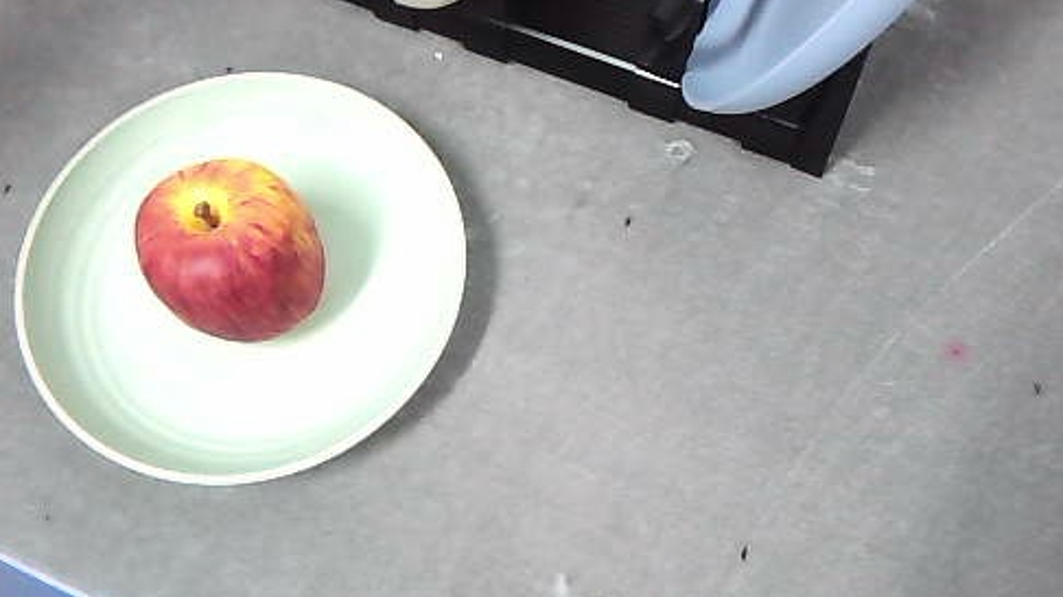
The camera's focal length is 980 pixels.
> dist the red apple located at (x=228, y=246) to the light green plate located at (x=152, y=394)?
89 mm
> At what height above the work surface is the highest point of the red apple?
69 mm
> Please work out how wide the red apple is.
69 mm
